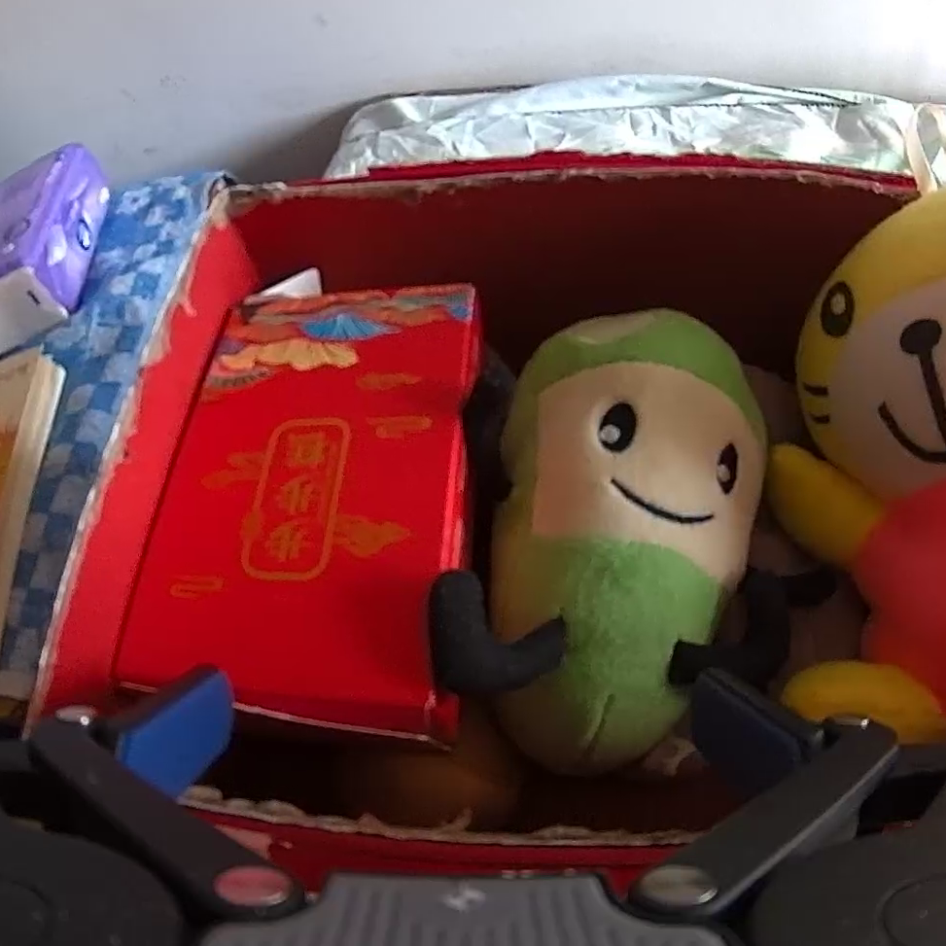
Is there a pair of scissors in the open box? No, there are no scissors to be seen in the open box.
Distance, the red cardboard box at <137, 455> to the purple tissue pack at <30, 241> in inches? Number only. 12.7
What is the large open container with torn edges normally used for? It is normally used for storing or carrying things.
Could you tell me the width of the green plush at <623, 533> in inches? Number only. 2.6
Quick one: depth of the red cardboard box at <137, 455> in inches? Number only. 6.9
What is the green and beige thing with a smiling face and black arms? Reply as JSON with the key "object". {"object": "plush toy"}
